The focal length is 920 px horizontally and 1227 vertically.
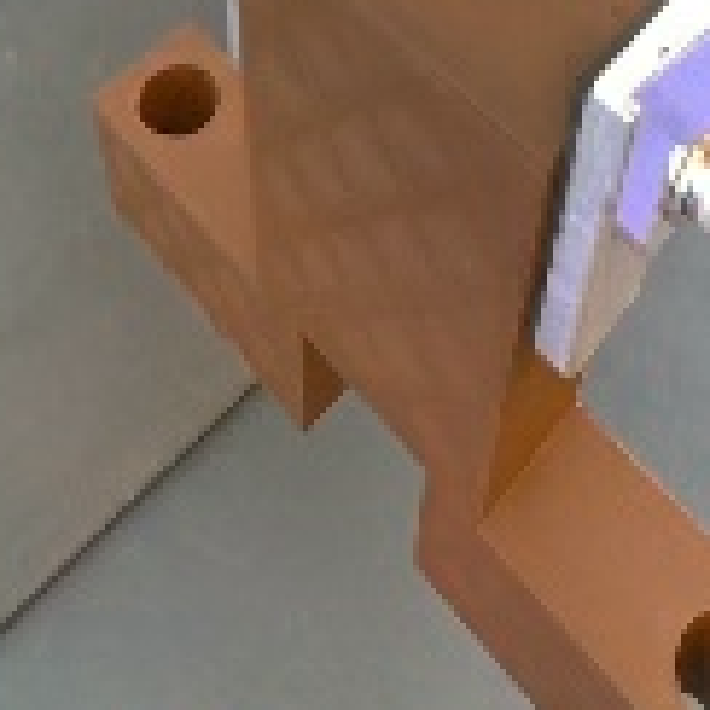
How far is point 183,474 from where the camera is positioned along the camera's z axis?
43.3 centimetres

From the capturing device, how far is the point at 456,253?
5.40 inches

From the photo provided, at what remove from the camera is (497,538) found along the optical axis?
0.17 m

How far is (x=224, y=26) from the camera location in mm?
429

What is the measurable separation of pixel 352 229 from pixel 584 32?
0.05 metres

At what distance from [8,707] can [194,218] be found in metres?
0.24

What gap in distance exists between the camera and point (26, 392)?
38.9cm

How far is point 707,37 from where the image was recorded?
101 millimetres

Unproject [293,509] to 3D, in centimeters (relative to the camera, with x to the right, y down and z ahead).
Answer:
(-2.8, 5.4, 42.7)

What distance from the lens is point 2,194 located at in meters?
0.38

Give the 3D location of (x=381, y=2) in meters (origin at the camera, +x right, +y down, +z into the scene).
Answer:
(0.004, -0.037, 0.128)

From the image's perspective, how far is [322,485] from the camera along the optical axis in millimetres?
433

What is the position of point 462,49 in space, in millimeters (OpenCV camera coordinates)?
(15, -31, 124)

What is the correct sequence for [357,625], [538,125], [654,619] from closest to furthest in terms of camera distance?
[538,125] → [654,619] → [357,625]

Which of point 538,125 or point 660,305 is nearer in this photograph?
point 538,125

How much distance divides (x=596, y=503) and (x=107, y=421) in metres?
0.28

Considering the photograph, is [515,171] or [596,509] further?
[596,509]

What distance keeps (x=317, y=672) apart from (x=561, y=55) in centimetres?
30.4

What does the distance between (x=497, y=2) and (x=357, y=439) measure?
1.062 feet

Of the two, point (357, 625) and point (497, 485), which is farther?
point (357, 625)

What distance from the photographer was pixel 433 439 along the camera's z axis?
170mm

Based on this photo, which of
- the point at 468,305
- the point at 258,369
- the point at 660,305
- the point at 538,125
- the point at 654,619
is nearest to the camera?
the point at 538,125

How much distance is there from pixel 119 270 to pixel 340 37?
29.2cm
